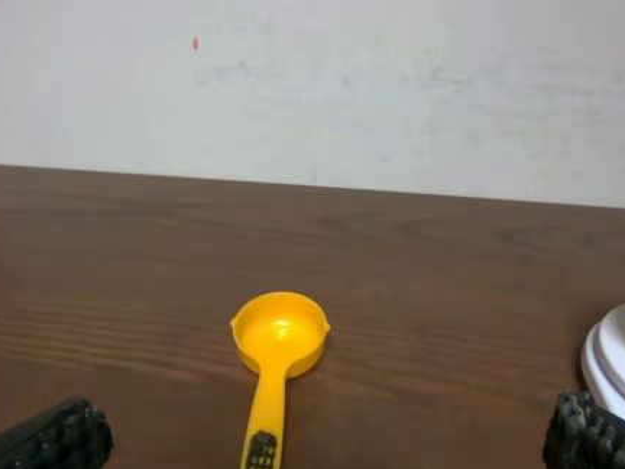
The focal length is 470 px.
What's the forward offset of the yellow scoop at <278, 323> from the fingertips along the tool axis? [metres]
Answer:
roughly 0.223m
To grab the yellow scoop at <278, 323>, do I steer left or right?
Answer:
left
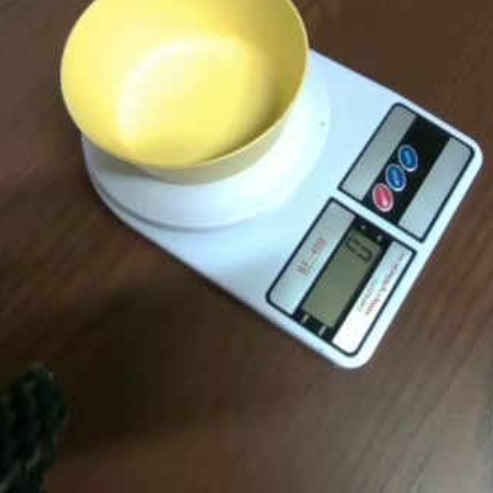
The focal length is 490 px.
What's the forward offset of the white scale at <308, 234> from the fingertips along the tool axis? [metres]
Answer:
roughly 0.163m
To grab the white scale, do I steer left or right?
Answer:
right
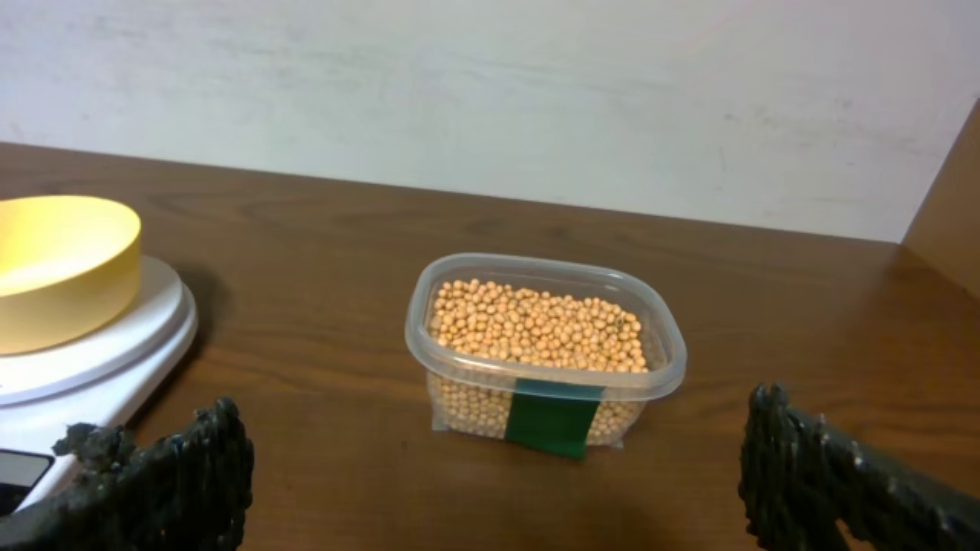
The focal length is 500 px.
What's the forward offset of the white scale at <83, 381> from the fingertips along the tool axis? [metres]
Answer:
roughly 0.143m
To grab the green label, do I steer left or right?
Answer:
right
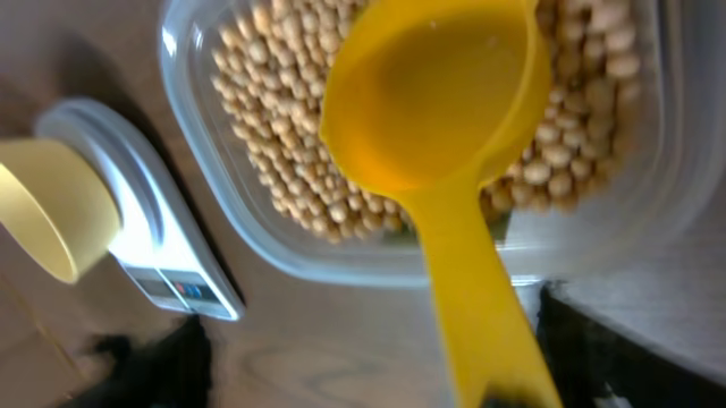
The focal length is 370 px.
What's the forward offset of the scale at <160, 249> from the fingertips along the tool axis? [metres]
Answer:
roughly 0.201m
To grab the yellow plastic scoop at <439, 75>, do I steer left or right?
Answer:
right
